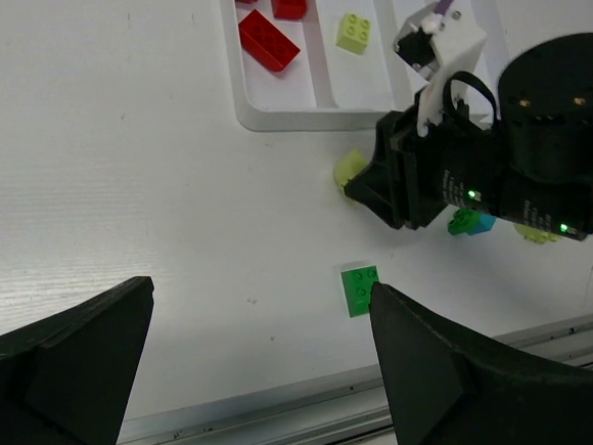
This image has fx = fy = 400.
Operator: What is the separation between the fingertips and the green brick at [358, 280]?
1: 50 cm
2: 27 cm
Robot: 2
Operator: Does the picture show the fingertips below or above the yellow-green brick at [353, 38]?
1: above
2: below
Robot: 2
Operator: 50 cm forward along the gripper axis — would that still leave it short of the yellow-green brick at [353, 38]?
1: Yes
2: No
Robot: 2
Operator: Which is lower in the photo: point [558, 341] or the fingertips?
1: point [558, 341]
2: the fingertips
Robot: 1
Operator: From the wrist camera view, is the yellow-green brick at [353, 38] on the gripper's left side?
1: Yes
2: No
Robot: 2
